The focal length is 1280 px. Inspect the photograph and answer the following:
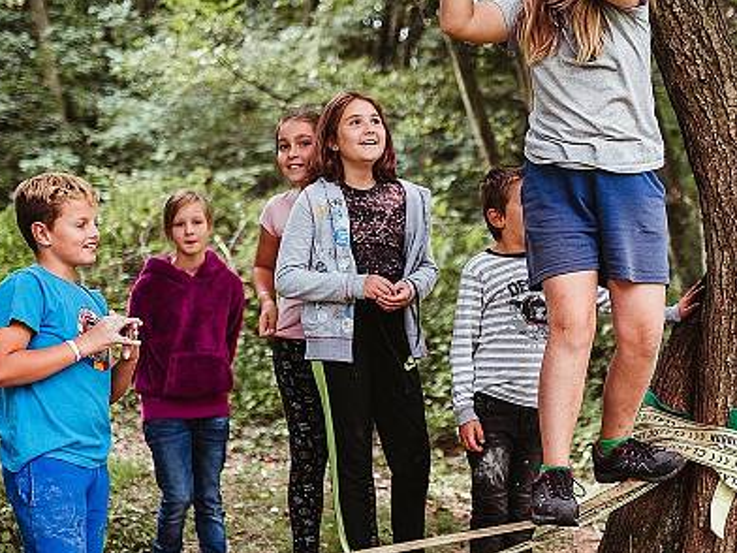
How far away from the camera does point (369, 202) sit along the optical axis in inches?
166

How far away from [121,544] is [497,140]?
19.2 feet

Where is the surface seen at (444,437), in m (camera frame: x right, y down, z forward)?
(0.55, 1.16, 9.19)

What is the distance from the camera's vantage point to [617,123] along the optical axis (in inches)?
130

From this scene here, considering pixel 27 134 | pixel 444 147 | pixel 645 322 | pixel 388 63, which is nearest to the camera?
pixel 645 322

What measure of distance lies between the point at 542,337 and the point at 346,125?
927 millimetres

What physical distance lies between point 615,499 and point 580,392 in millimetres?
413

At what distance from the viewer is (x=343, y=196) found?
4.19 meters

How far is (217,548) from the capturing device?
16.4ft

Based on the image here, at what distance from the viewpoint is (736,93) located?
3744mm

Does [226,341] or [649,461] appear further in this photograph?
[226,341]

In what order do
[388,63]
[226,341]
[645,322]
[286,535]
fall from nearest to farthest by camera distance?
[645,322], [226,341], [286,535], [388,63]

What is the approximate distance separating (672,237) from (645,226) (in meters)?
5.93

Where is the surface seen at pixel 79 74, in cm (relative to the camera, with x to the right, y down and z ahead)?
(-396, -278, 1814)

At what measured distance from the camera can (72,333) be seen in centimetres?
350

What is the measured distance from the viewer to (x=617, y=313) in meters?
3.38

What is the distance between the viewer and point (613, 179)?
10.9 feet

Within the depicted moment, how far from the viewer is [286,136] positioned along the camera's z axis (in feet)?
15.7

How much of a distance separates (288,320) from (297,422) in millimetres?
372

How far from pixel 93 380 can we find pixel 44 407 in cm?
16

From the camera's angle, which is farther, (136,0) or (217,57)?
(136,0)

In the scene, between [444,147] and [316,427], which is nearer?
[316,427]

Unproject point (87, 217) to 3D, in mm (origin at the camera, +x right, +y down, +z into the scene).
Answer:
(-764, -161, 3580)
